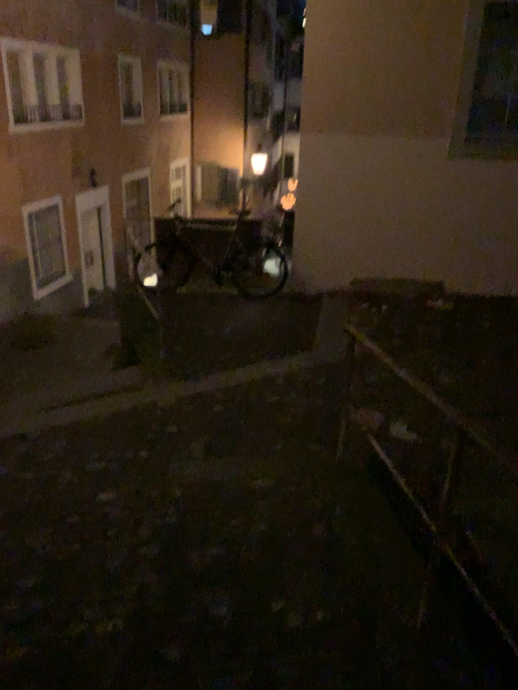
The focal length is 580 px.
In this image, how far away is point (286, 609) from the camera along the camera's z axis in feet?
6.36

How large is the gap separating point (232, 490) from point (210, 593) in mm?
847

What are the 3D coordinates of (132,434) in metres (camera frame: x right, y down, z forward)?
(-0.81, 0.62, 3.71)

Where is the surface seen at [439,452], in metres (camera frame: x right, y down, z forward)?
(1.14, 0.72, 3.62)

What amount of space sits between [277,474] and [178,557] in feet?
2.96

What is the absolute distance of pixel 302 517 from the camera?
8.44 feet

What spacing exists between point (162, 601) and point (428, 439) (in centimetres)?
228

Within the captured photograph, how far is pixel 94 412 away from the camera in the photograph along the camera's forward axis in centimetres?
411

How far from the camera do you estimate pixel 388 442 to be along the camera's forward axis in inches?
149

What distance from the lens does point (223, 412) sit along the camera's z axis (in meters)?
4.04

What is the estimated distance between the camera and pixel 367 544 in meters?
2.36

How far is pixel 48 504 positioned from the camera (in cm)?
280

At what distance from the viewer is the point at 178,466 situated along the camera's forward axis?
323 cm

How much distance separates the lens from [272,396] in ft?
14.1

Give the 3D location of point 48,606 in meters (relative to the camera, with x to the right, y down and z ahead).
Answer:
(-0.73, 0.94, 2.01)

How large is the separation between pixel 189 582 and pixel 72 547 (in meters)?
0.58
